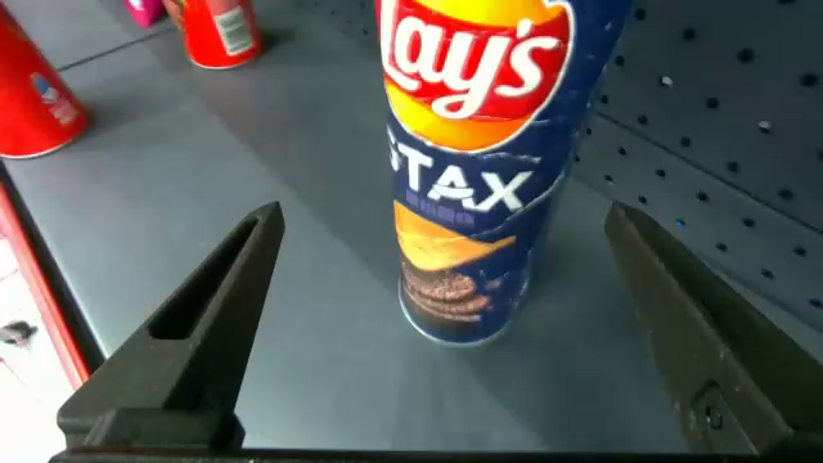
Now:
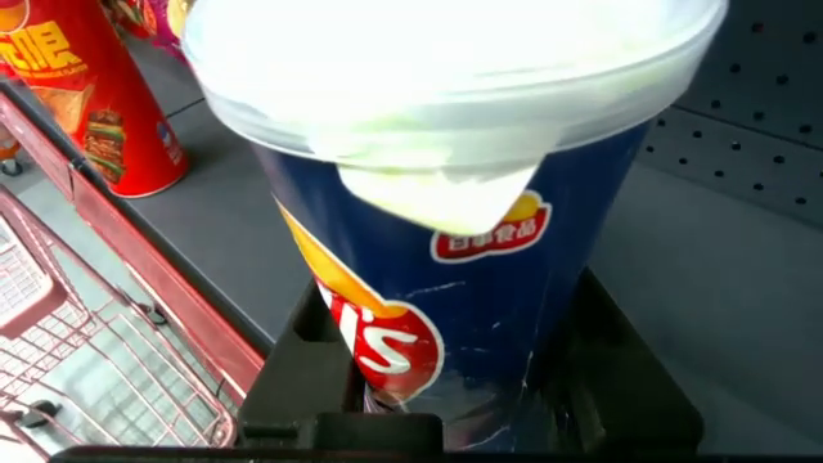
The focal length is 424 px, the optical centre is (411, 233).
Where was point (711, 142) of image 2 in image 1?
[642, 165]
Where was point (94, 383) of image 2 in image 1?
hidden
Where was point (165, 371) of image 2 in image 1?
hidden
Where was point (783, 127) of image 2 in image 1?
[714, 163]
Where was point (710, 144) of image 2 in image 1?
[640, 168]
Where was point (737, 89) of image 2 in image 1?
[672, 111]
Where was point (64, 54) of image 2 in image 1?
out of view
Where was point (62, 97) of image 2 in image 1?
out of view
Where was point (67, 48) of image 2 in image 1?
out of view
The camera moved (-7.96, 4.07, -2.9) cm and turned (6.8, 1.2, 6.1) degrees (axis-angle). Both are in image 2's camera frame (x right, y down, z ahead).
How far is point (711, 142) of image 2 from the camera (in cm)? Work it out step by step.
Same point in image 1: (642, 165)
Lens distortion: small
Without the rotation = (642, 165) rotated by (-6.8, -1.2, -6.1) degrees = (622, 193)
Parallax in x = 622 − 711 = -89 px
Pixels from centre = 622 − 411 = 211 px
Depth = (focal length × move right − pixels from centre × move ahead) ÷ parallax = (424 × (-7.96) − 211 × (-2.9)) ÷ (-89) = (-3375.04 − (-611.9)) ÷ (-89) = -2763.14 ÷ (-89) = 31.0 cm
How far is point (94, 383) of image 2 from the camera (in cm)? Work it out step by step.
Same point in image 1: hidden, so can't triangulate
Depth ≈ 119.0 cm
